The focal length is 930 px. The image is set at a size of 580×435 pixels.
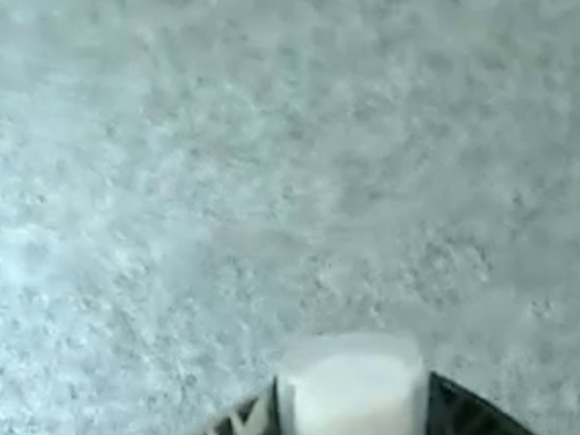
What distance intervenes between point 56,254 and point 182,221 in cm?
4.7

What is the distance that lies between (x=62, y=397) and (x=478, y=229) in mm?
144

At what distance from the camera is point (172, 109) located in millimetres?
296

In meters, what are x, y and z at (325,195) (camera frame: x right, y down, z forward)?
(0.011, -0.007, 0.274)

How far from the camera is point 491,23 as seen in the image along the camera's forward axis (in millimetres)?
261

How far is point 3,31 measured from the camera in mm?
318

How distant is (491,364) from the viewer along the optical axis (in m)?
0.25

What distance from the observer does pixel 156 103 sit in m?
0.30

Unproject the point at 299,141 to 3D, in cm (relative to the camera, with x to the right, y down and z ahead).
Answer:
(0.3, -2.3, 28.0)

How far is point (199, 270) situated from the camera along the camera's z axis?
28.6 centimetres

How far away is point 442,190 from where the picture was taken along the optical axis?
0.854 ft

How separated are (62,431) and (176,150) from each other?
98 millimetres

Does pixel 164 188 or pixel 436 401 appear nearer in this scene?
pixel 436 401

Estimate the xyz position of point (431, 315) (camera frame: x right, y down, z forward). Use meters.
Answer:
(0.040, 0.028, 0.257)

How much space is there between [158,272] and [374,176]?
75mm

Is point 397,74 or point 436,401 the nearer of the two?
point 436,401

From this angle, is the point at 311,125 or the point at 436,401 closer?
the point at 436,401

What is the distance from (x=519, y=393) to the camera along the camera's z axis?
9.61 inches

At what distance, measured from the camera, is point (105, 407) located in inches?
11.59

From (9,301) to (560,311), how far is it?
179mm

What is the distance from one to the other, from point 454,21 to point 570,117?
4.4 cm
